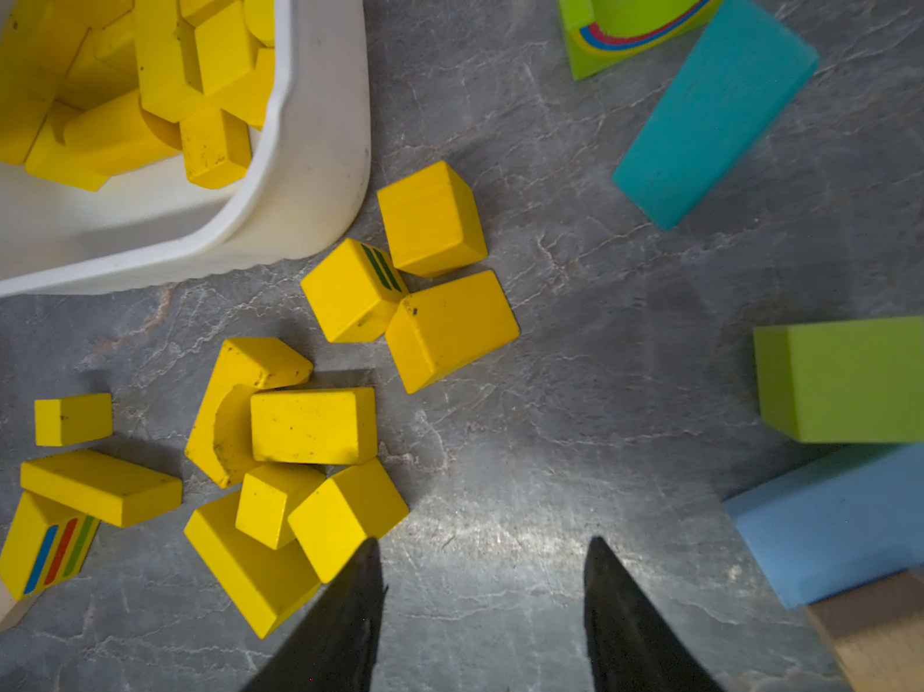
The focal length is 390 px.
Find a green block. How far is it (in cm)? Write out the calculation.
Location: (844, 383)
Edge pixels: (841, 322), (849, 443)
Apparent size = √((849 - 841)² + (443 - 322)²) = 121 px
Actual size ≈ 3.0 cm
Distance = focal length · actual size / apparent size = 390 · 3.0 / 121 = 9.7 cm
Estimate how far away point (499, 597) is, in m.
0.17
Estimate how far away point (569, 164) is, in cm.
15.6
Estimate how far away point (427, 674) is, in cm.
17.6
